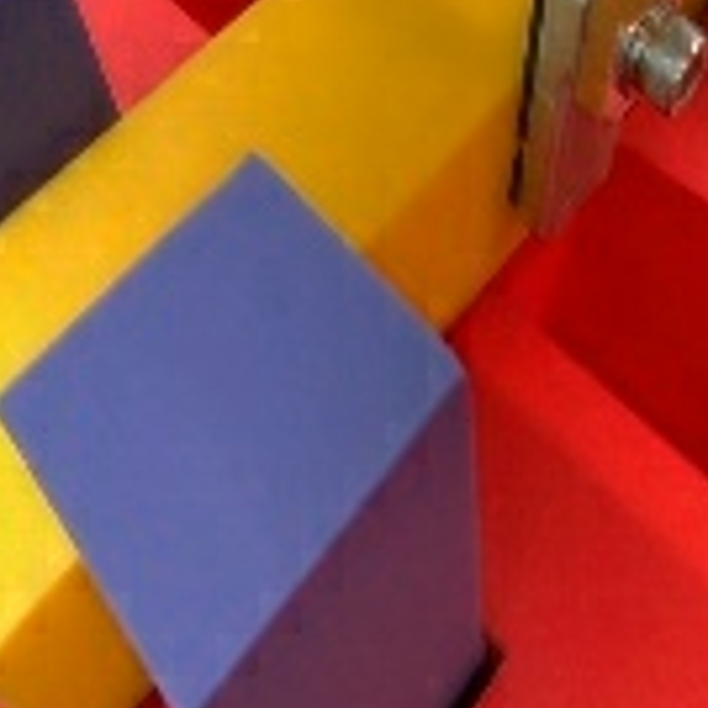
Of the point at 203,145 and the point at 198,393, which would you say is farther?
the point at 203,145

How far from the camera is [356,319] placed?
0.073 meters

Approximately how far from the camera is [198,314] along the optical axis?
0.076m

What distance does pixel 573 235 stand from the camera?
0.530ft

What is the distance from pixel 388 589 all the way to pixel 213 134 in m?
0.057

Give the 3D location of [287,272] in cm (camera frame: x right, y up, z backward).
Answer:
(-0.6, 0.6, -7.6)

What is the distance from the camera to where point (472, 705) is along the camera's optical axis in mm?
121

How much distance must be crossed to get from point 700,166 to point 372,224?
2.81 inches

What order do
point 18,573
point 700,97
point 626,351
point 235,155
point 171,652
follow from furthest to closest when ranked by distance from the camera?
point 626,351, point 700,97, point 235,155, point 18,573, point 171,652

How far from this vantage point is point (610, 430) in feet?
0.408

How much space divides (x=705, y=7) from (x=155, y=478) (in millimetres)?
132

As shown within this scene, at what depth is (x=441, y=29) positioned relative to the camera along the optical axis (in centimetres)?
11.7

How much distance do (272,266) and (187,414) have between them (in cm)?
1.3

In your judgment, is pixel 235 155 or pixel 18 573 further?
pixel 235 155

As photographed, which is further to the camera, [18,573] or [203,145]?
[203,145]

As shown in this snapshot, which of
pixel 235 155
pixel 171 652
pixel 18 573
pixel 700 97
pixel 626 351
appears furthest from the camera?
pixel 626 351

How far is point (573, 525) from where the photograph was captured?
11.9 centimetres

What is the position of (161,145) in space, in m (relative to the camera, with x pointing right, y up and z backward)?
(-0.026, 0.021, -0.112)

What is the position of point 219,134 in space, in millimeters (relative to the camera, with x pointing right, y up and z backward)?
(-18, 22, -112)

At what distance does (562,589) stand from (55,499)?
0.073 meters

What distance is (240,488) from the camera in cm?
6.8

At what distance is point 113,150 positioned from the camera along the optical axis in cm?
11.2

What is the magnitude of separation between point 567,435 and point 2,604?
0.078 meters
